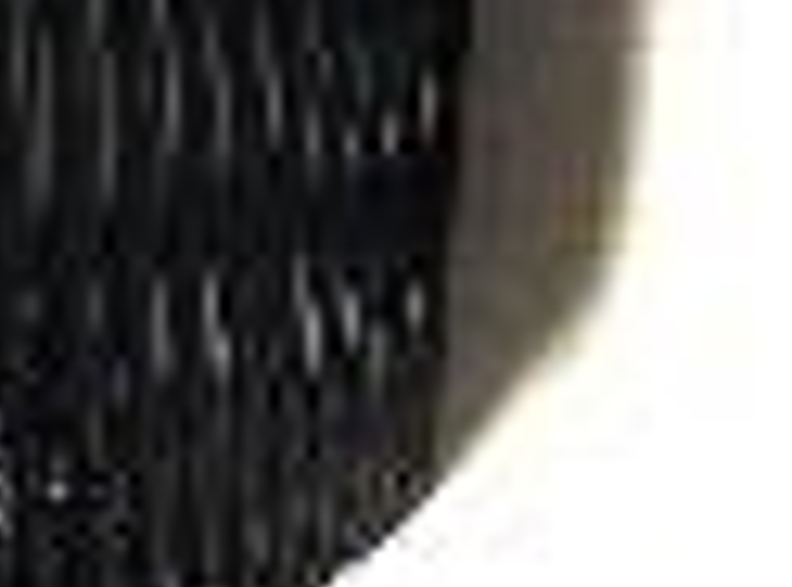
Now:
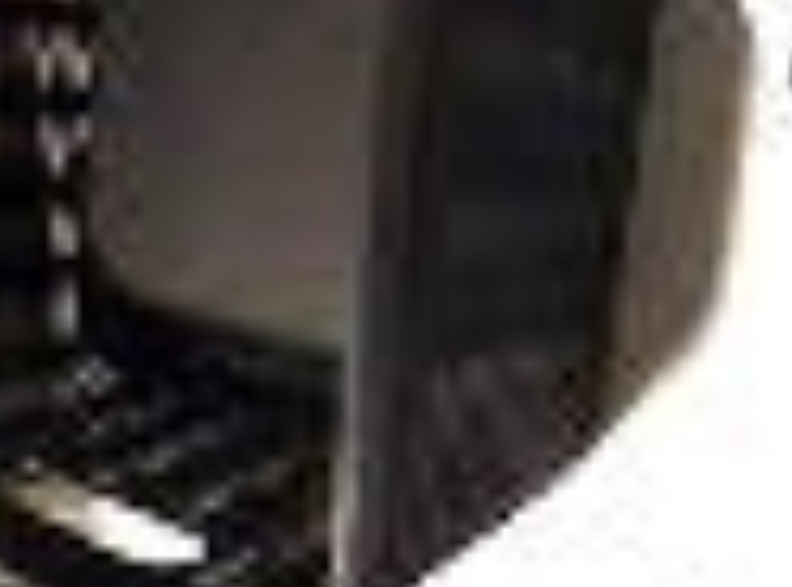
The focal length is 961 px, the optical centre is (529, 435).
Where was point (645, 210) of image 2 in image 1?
[473, 99]
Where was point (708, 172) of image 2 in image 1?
[573, 22]
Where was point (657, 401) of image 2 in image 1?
[510, 428]
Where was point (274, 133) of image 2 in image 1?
out of view
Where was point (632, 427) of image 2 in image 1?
[475, 467]
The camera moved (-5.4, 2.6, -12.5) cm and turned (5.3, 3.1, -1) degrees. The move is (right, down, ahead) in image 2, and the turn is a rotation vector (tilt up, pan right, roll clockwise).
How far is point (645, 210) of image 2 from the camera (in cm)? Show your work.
In image 1: (473, 99)
Lens distortion: too large to triangulate
Depth ≈ 29.3 cm
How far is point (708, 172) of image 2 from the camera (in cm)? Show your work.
In image 1: (573, 22)
Lens distortion: too large to triangulate
Depth ≈ 28.1 cm
